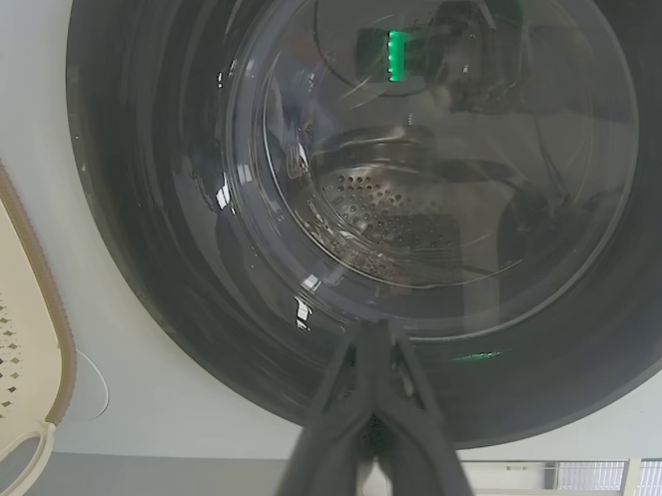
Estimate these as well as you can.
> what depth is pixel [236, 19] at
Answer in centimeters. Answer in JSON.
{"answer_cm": 34}
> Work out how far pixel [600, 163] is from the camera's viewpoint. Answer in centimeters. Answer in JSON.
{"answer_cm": 33}
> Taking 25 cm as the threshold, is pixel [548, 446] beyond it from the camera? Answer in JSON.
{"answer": true}
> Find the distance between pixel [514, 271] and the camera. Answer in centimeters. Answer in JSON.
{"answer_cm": 38}
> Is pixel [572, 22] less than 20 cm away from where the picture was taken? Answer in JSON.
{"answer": false}
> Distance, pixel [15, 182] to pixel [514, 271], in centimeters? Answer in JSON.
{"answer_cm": 42}
